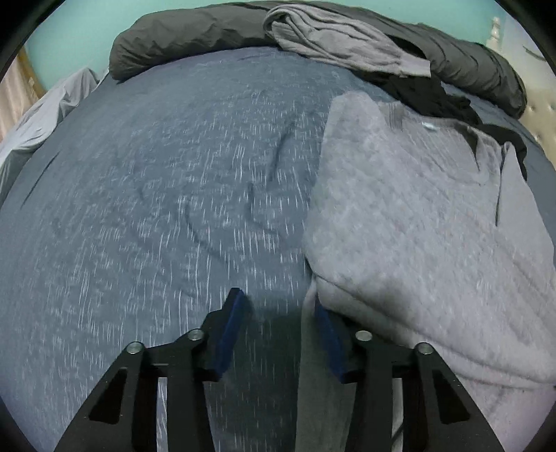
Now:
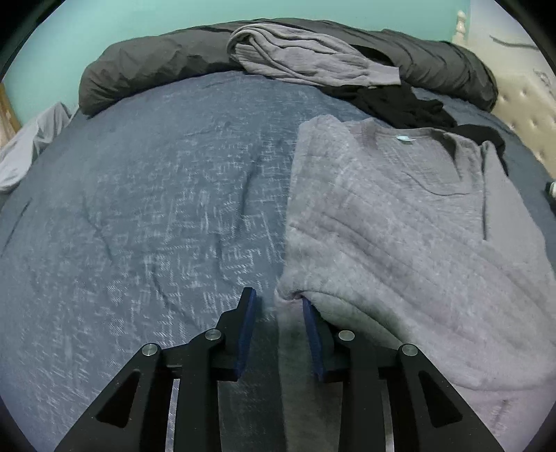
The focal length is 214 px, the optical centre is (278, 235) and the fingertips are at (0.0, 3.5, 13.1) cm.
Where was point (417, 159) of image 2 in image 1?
[439, 145]
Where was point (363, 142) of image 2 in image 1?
[389, 122]
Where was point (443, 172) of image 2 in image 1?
[463, 161]
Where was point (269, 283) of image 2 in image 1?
[295, 228]
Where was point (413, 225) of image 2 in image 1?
[429, 197]
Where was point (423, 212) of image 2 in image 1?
[439, 188]
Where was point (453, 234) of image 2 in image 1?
[467, 213]
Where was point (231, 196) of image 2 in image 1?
[266, 152]
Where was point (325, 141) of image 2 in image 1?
[356, 110]
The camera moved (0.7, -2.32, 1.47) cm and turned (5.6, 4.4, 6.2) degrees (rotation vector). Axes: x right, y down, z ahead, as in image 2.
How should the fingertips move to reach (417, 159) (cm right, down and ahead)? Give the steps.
Match in image 1: (439, 145)
Lens distortion: too large to triangulate
Depth by eye ≈ 22.4 cm
Right of the camera ≈ 18.1 cm
Down from the camera ≈ -10.0 cm
Offset = (right, down, depth) - fingertips = (18.1, -10.0, 22.4) - (0.0, 3.5, 13.1) = (18.1, -13.5, 9.3) cm
Would the fingertips close on that exact spot? no
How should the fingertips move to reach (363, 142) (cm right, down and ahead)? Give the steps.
Match in image 1: (389, 122)
Lens distortion: too large to triangulate
Depth by eye ≈ 22.3 cm
Right of the camera ≈ 10.1 cm
Down from the camera ≈ -11.1 cm
Offset = (right, down, depth) - fingertips = (10.1, -11.1, 22.3) - (0.0, 3.5, 13.1) = (10.1, -14.6, 9.2) cm
Would the fingertips close on that exact spot? no
